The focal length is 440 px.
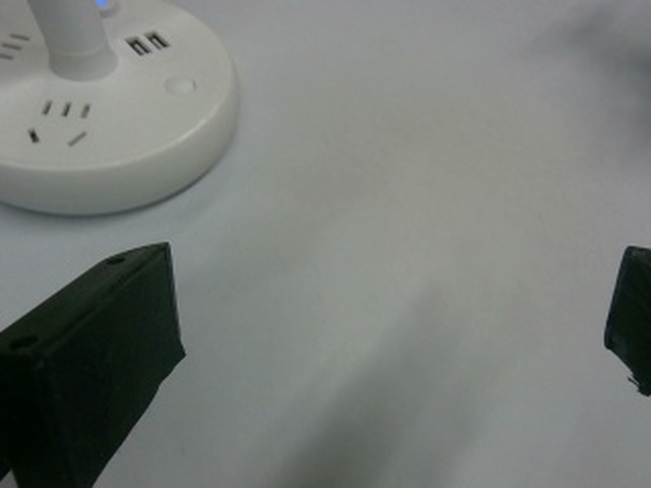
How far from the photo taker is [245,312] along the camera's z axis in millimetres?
160

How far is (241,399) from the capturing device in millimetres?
144

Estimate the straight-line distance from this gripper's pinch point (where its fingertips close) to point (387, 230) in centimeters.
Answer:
8.0

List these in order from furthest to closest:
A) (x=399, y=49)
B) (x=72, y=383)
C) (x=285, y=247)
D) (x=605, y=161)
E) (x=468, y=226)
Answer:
(x=399, y=49) → (x=605, y=161) → (x=468, y=226) → (x=285, y=247) → (x=72, y=383)

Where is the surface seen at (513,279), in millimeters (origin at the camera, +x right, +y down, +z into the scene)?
(82, 15, 187)

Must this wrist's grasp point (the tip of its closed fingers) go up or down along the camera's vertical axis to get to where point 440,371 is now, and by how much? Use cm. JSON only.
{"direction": "down", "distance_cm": 4.0}

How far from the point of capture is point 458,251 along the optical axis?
191mm

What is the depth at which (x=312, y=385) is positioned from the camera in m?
0.150

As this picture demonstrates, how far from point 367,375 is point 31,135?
0.469 ft

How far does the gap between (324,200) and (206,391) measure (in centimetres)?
9.2

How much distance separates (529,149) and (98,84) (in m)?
0.210

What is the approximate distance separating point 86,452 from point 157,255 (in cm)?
3.3

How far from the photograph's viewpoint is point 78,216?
0.172m

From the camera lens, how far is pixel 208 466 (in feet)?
0.433

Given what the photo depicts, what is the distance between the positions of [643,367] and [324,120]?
0.589ft

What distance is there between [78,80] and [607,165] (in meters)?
0.264

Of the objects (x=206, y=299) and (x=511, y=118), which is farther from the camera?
(x=511, y=118)

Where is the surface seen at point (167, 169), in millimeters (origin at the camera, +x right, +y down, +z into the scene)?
(-58, -28, 167)

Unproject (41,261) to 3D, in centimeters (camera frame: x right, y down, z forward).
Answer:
(-10.0, 0.6, 15.9)

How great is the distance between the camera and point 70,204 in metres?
0.160

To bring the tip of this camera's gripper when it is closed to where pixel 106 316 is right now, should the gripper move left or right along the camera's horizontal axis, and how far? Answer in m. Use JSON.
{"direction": "left", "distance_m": 0.050}

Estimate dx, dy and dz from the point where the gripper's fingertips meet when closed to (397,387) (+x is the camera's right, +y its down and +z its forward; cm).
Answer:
(0.9, 4.4, 4.2)

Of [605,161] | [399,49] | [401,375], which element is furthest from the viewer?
[399,49]

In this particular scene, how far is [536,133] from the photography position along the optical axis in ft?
0.809

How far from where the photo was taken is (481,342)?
168mm

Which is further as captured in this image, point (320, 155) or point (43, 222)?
point (320, 155)

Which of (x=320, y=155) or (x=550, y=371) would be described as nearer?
(x=550, y=371)
